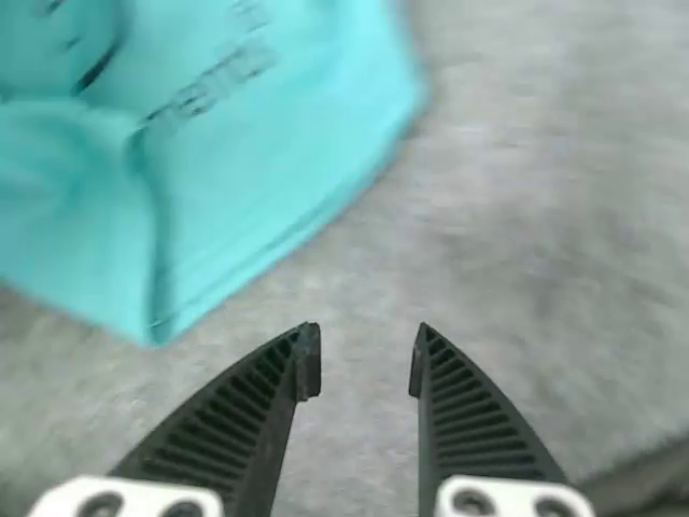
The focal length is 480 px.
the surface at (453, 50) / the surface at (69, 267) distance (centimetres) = 19.2
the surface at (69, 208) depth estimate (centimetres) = 20.6
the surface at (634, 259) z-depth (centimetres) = 23.8
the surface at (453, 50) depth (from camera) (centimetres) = 21.3
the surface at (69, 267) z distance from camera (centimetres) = 21.0
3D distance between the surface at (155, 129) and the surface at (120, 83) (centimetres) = 2.2
